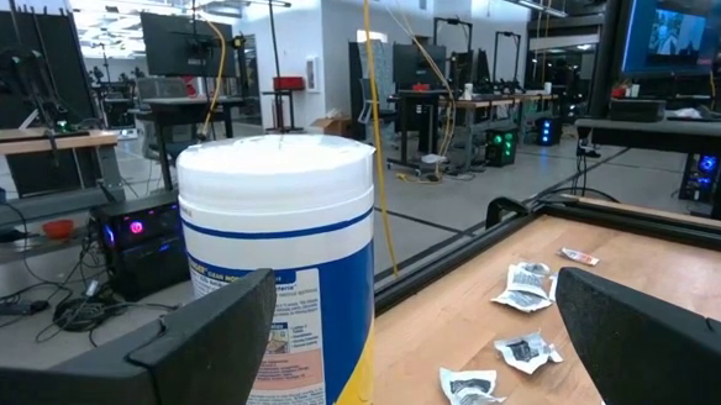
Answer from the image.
Give me the depth of the spot at 32,30. Report lengths in metres. Return JSON. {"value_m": 2.47}
Give me the depth of the spot at 41,126. Report lengths in metres. Return JSON. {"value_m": 2.30}
Give me the depth of the spot at 416,175. Report lengths in metres. Return JSON. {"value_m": 4.52}
Give me the depth of the spot at 564,54. Report lengths in metres. Return JSON. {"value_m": 5.34}
Give me the depth of the spot at 56,24. Report lengths in metres. Return JSON. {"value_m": 2.58}
Give me the depth of the spot at 31,171. Report lengths in metres. Return JSON. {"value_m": 2.16}
Please report the distance between the lens and the spot at 411,324. Report lengths in metres. Return JSON. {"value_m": 0.42}
